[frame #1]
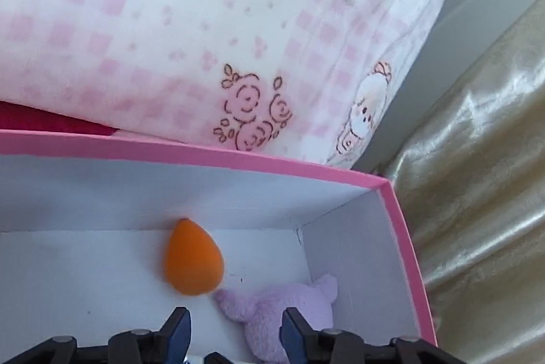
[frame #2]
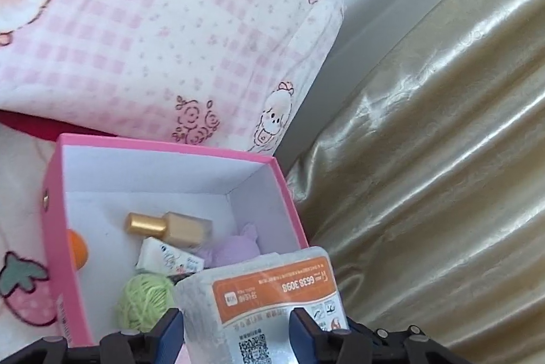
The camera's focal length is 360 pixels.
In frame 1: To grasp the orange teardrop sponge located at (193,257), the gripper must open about 47 mm.
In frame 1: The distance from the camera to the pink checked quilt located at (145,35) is 203 mm.
